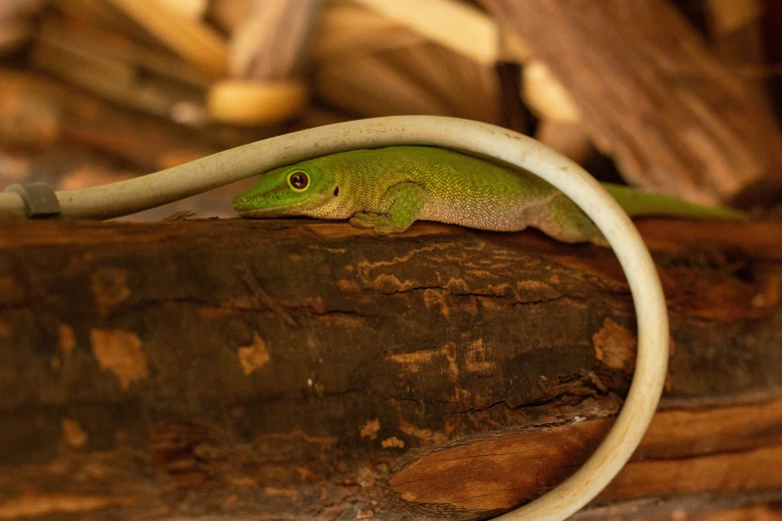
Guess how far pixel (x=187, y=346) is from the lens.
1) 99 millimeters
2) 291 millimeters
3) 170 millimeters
2
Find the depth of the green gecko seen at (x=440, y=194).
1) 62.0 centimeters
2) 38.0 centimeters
2
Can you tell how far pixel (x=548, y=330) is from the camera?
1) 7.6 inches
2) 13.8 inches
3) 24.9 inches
2
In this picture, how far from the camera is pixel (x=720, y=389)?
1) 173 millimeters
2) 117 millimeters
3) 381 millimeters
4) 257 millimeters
3
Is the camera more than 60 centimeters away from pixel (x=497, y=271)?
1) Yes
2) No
2
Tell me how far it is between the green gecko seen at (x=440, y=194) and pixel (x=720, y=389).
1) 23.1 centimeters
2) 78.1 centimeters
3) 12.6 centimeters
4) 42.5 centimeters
3
